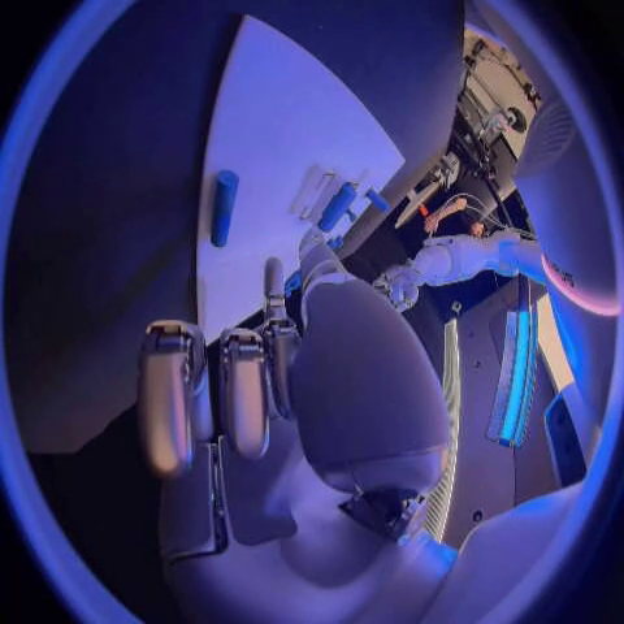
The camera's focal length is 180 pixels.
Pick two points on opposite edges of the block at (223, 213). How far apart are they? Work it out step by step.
Physical span ≈ 5.1 cm
Opposite edges: (220, 247), (227, 171)
Apparent span = √((227 - 220)² + (247 - 171)²) = 76 px
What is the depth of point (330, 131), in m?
0.125
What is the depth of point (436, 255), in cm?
40.5
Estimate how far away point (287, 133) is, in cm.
10.3
